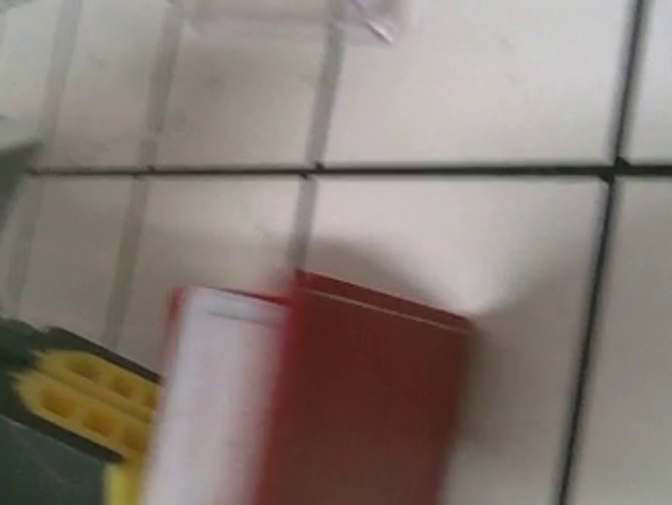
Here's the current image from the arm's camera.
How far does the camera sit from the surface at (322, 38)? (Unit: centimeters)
approximately 25.7cm
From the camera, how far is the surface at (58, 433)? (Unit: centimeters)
approximately 19.6cm
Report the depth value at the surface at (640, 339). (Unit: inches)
approximately 6.5in
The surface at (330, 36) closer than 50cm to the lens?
yes
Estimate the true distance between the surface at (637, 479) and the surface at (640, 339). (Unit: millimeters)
approximately 28mm
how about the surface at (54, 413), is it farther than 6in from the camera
yes
